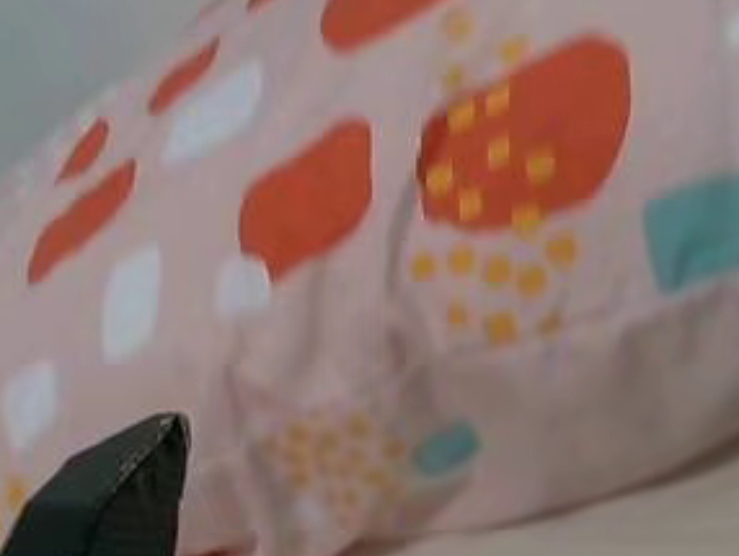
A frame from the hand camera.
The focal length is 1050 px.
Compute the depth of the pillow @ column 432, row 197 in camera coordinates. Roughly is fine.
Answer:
33 centimetres
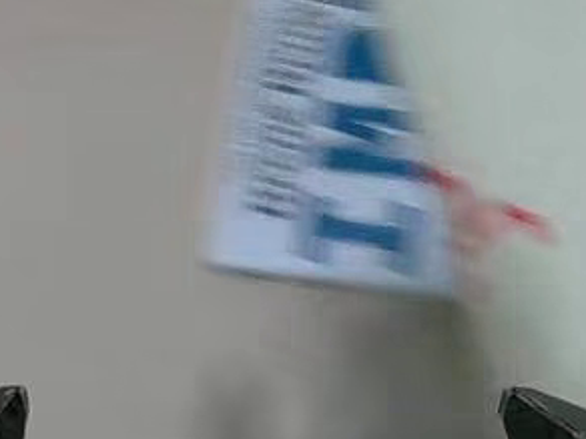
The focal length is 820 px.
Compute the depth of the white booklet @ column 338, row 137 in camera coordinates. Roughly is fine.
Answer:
30 centimetres
